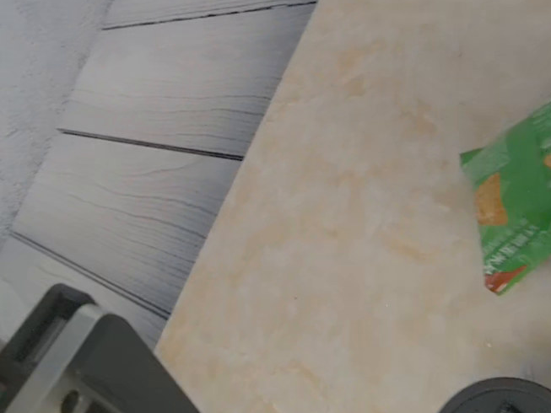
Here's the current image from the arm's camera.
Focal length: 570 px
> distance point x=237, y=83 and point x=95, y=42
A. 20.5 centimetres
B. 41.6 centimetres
A
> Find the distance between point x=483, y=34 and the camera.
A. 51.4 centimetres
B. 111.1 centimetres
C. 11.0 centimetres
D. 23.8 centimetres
A
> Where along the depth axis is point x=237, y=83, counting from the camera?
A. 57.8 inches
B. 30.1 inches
B
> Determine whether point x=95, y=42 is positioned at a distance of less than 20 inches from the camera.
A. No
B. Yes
A
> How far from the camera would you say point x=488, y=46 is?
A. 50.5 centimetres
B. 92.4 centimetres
A
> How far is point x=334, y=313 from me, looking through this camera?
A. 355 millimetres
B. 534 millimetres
B
